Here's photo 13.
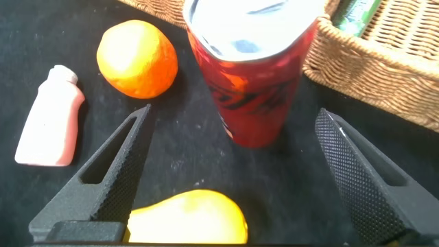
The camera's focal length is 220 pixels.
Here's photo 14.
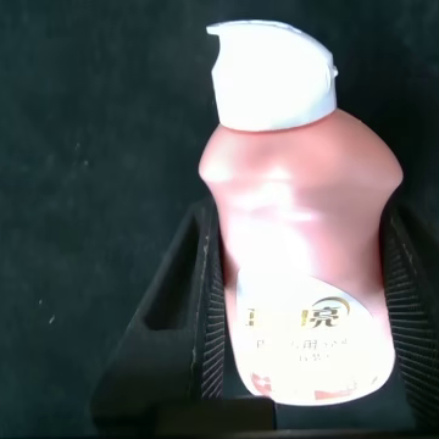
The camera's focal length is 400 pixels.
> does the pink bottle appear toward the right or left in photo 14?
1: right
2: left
1: right
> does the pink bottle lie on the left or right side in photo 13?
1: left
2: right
1: left
